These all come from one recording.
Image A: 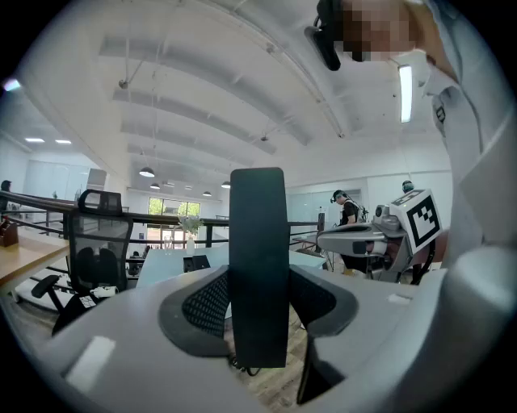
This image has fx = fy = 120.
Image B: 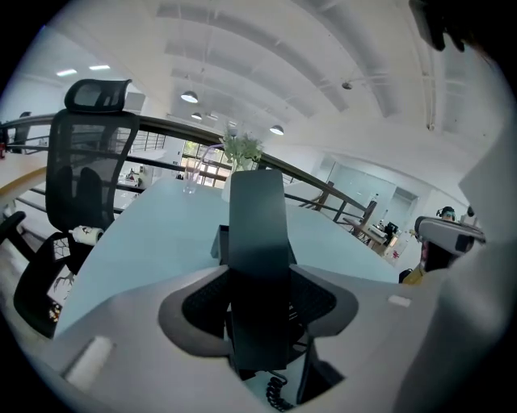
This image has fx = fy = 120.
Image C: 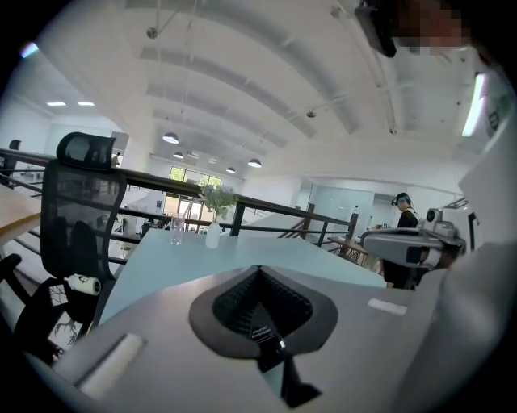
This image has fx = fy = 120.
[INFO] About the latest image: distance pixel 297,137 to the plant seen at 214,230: 4.81 meters.
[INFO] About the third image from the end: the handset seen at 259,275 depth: 0.09 meters.
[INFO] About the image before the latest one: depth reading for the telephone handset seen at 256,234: 0.10 meters.
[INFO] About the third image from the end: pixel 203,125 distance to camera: 3.27 meters.
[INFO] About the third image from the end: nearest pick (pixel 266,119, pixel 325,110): Pixel 325,110.
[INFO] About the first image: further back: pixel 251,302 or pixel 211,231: Pixel 211,231.
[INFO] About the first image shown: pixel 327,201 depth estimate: 4.76 meters.
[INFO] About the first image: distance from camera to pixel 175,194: 5.90 meters.
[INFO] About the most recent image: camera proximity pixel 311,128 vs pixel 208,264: Pixel 208,264.
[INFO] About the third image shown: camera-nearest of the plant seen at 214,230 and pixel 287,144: The plant seen at 214,230.
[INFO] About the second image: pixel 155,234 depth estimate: 0.20 meters.
